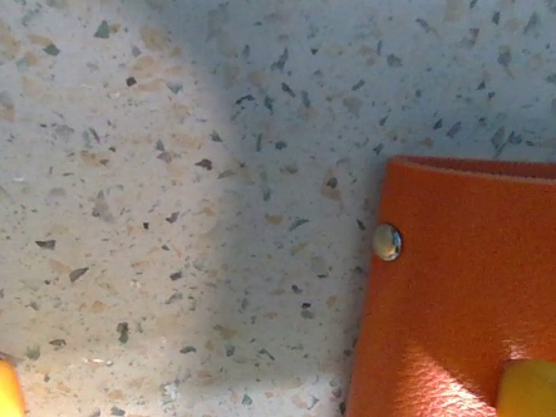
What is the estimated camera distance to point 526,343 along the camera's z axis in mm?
92

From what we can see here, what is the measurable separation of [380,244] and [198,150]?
0.036m

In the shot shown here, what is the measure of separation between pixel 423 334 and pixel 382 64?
48 millimetres

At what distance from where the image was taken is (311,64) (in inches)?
3.25

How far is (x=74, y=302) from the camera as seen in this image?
0.285 feet

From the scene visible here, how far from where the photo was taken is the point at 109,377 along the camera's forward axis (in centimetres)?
9.3

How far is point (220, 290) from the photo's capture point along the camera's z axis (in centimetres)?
9.2

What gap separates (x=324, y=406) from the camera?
0.104 metres

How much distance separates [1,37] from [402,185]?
6.9 cm

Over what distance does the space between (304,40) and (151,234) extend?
0.042m

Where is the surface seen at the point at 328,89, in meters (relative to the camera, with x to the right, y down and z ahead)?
(0.009, -0.020, 0.084)

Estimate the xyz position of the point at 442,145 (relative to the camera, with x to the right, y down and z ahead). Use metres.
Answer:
(0.030, -0.012, 0.091)

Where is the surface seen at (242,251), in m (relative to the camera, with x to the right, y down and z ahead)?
(-0.007, 0.008, 0.090)

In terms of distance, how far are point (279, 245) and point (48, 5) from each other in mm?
55

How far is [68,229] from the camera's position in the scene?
83mm

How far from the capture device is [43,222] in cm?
8.2

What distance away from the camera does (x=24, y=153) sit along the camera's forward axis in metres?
0.078

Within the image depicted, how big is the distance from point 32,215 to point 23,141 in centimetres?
1.3
